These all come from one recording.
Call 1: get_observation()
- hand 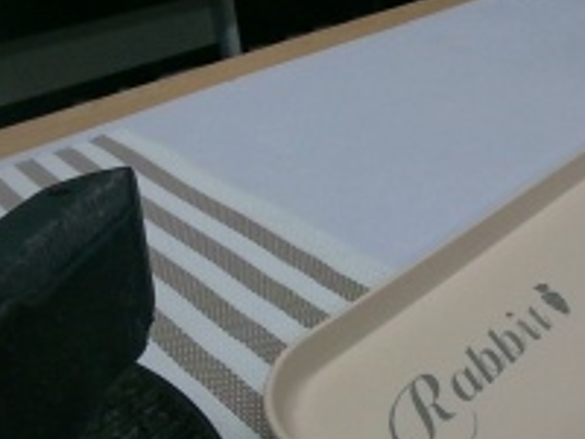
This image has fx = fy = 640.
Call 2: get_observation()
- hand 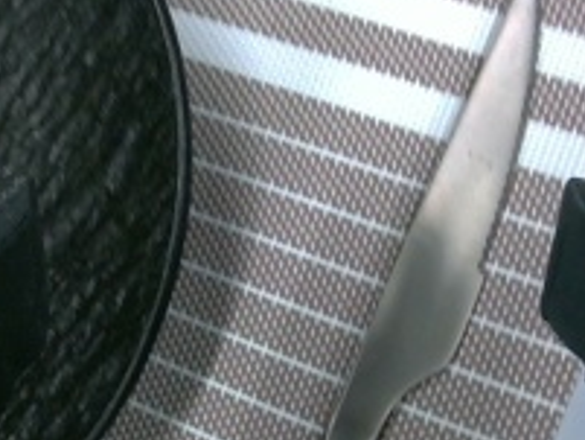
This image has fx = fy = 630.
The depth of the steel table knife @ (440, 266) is 15.4 cm.
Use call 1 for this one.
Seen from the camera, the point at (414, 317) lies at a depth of 25.1 cm.
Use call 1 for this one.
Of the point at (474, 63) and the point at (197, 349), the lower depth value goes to the point at (197, 349).
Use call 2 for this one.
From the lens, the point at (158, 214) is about 14.3 cm away.
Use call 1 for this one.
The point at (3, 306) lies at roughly 6.5 cm from the camera.
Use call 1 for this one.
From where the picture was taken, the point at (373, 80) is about 49.0 cm away.
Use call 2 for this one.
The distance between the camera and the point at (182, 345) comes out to 16.0 cm.
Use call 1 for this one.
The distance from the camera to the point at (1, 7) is 160.1 cm.
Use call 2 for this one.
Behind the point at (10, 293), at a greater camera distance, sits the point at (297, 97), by 7.4 cm.
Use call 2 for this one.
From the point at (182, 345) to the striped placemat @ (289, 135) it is 6.0 cm.
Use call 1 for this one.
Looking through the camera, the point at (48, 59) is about 173.2 cm away.
